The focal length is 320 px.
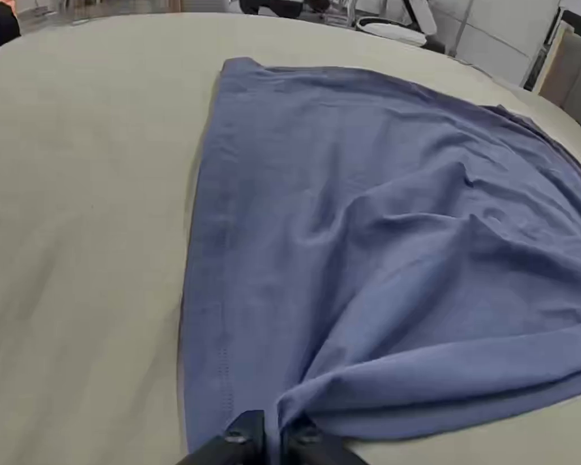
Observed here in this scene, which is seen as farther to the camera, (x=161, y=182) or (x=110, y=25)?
(x=110, y=25)

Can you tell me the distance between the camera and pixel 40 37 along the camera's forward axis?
0.662 meters

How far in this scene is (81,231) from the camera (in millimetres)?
180

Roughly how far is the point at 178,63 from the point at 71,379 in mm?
451

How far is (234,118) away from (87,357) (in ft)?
0.800

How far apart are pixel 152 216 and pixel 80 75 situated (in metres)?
0.370

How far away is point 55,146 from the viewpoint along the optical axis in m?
0.243

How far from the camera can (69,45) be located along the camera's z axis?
543 mm

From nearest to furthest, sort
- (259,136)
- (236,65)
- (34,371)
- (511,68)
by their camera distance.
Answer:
(34,371)
(259,136)
(236,65)
(511,68)

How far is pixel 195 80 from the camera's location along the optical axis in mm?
375

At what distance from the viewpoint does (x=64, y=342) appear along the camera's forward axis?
0.132 meters

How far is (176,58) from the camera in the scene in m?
0.442

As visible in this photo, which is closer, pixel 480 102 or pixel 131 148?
pixel 131 148

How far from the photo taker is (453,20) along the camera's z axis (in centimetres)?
274.4

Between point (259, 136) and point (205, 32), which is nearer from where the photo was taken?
point (259, 136)

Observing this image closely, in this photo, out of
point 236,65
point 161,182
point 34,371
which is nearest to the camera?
point 34,371

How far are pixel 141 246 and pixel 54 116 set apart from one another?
0.248 metres

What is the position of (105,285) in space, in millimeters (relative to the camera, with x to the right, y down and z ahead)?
(-105, 28, 161)

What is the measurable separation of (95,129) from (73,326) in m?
0.211

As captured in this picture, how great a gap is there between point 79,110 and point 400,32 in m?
2.521

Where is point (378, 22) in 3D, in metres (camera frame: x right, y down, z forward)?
(0.720, -1.712, 2.223)

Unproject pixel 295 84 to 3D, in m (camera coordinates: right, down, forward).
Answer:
(0.008, -0.183, 0.373)

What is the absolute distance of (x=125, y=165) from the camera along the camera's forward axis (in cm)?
23.1
